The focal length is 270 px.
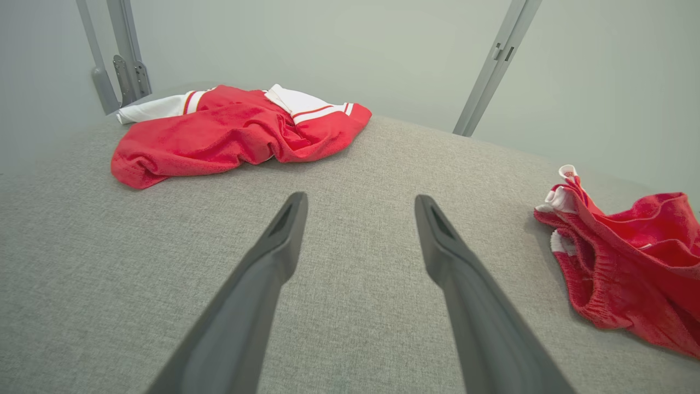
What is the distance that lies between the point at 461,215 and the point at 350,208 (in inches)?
4.61

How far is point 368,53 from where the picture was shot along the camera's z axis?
26.48 inches

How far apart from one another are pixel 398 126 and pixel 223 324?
415mm

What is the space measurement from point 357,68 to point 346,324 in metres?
0.657

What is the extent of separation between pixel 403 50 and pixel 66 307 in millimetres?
722

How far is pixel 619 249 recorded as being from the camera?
19.9 centimetres

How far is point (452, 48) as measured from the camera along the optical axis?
64.3 centimetres

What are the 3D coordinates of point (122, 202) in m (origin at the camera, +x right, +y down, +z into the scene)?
(-0.186, 0.012, 0.214)

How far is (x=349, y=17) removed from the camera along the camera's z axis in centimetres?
62.9

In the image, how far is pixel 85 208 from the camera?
0.671ft

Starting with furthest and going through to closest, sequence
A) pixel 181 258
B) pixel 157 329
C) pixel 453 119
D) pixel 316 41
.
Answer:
pixel 453 119 → pixel 316 41 → pixel 181 258 → pixel 157 329

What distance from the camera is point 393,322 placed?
185mm

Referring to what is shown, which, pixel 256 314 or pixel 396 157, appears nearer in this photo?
pixel 256 314

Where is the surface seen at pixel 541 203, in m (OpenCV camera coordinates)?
(0.235, 0.019, 0.323)

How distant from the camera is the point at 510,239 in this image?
10.30 inches

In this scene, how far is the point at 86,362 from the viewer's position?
14.1cm

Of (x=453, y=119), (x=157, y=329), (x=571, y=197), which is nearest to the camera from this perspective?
(x=157, y=329)

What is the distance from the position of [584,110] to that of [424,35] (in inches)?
19.16

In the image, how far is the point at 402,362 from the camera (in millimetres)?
170

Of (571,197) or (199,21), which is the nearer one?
(571,197)

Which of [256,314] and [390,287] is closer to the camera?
[256,314]

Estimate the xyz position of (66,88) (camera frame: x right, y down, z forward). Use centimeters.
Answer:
(-64.6, -22.8, 57.6)

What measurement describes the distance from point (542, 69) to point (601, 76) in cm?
15.3
